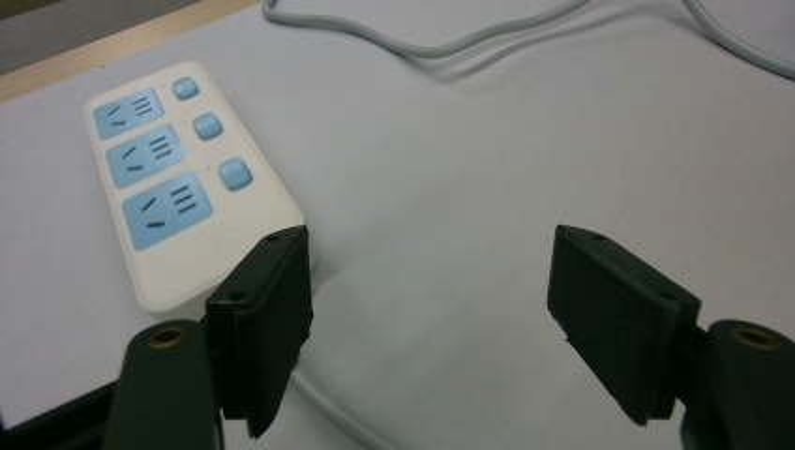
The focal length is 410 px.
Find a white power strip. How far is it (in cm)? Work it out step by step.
Position in the image: (199, 199)
Edges: (114, 212), (262, 153)
Size in the image = √((262 − 114)² + (212 − 153)²) = 159 px
True size ≈ 7.0 cm
Depth = focal length × true size ÷ size in the image = 410 × 7.0 ÷ 159 = 18.1 cm
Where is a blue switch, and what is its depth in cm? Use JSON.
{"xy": [233, 171], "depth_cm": 19.0}
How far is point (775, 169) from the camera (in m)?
0.214
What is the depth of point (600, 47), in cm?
28.8
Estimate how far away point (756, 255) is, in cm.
18.4
